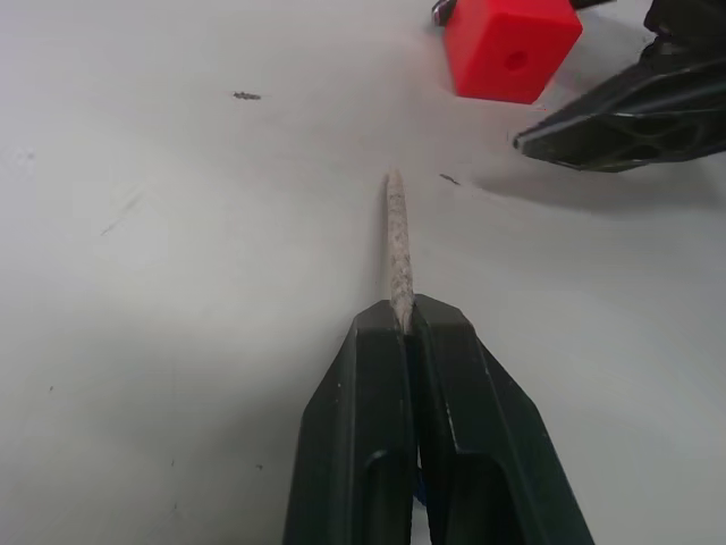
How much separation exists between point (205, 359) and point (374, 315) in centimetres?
4.0

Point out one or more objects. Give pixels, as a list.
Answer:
- lace [396,243]

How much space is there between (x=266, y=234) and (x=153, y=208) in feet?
0.095

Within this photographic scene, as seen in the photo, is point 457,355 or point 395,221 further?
point 395,221

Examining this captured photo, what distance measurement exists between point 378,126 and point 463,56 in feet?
0.137

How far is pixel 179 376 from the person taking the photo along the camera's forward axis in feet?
0.305

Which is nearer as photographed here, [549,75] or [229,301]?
[229,301]

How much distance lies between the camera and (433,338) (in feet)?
0.232

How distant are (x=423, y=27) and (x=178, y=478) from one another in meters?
0.168

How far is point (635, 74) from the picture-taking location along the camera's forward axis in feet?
0.355

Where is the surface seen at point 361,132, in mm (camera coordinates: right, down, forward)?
(-1, -42, 135)

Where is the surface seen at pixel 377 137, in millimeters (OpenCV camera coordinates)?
(4, -40, 135)

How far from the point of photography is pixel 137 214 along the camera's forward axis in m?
0.110

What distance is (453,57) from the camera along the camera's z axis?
15.8 centimetres

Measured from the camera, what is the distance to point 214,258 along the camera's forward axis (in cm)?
10.6

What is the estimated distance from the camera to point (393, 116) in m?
0.142

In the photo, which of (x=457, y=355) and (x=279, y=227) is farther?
(x=279, y=227)

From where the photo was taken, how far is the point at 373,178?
12.6 cm
